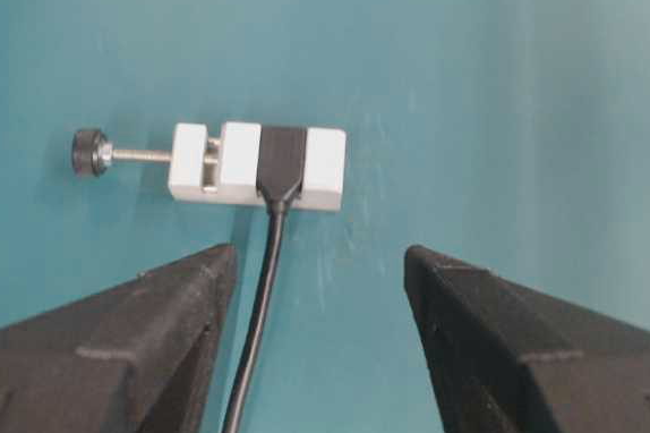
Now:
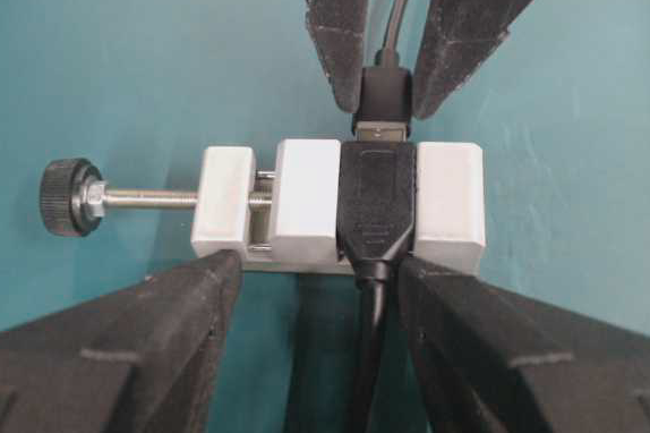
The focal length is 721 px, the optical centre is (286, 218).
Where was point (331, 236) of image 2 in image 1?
[253, 184]
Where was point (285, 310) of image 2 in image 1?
[224, 226]
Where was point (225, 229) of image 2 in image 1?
[189, 178]
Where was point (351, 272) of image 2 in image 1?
[264, 205]
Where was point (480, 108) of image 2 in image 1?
[353, 100]
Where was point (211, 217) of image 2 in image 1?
[180, 170]
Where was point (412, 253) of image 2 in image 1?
[300, 196]
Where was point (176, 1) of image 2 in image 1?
[151, 11]
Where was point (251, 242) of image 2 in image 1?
[204, 185]
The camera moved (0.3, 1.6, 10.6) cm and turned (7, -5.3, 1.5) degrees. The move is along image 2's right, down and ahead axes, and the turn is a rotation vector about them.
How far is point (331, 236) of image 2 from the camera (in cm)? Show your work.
In image 1: (253, 184)
Lens distortion: small
Corrected for the turn = (253, 184) rotated by (-7, 5.3, -1.5) degrees = (320, 272)
Shift in y = 272 − 236 = 36 px
Pixels from centre = 272 − 218 = 54 px
Depth = (focal length × move down − pixels from centre × move ahead) / shift = (721 × 1.6 − 54 × 10.6) / 36 = (1153.6 − 572.4) / 36 = 581.2 / 36 = 16.1 cm
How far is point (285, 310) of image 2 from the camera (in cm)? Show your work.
In image 1: (224, 226)
Lens distortion: small
Corrected for the turn = (224, 226) rotated by (-7, 5.3, -1.5) degrees = (292, 315)
Shift in x = 292 − 285 = 7 px, too small to triangulate
Depth ≈ 17.2 cm
